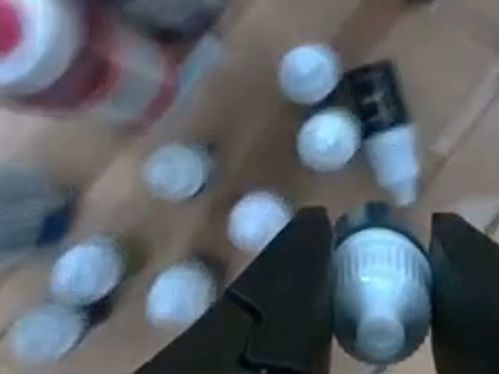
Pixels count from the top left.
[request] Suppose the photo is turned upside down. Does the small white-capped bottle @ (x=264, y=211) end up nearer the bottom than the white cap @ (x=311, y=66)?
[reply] no
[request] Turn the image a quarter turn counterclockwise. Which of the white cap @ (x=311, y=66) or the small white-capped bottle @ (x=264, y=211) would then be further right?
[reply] the small white-capped bottle
